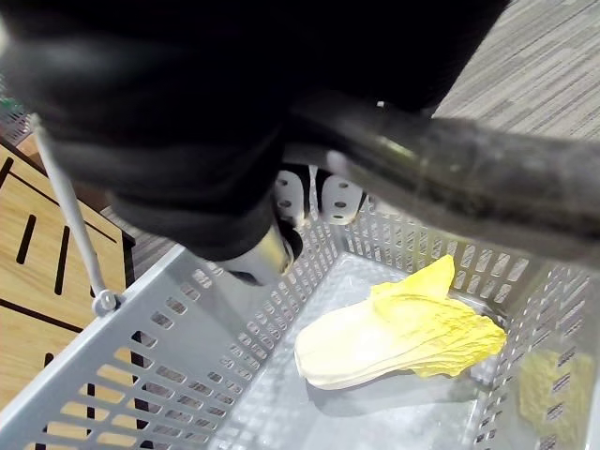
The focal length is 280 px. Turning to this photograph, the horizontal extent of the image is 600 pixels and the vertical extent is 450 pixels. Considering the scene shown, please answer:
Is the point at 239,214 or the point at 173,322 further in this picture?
the point at 173,322

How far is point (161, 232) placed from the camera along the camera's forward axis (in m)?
0.072

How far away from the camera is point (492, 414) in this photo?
217 millimetres

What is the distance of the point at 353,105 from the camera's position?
6.1cm

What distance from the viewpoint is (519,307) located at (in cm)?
25.1

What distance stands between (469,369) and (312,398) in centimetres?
15.3

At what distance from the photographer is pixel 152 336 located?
19.8cm

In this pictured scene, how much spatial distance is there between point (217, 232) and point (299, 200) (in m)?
0.036

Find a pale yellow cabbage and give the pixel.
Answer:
(395,334)

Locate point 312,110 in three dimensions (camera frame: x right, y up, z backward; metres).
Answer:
(0.004, 0.028, -0.062)

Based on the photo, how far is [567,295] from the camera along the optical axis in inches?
6.91

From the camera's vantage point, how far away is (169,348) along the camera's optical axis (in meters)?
0.213

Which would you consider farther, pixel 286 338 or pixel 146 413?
pixel 286 338

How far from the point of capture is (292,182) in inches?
3.65

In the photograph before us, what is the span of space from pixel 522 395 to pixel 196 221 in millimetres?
223

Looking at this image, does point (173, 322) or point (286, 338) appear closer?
point (173, 322)

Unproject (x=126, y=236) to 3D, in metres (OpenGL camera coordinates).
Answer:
(-0.728, -0.003, -1.239)

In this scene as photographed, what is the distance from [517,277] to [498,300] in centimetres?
3.8
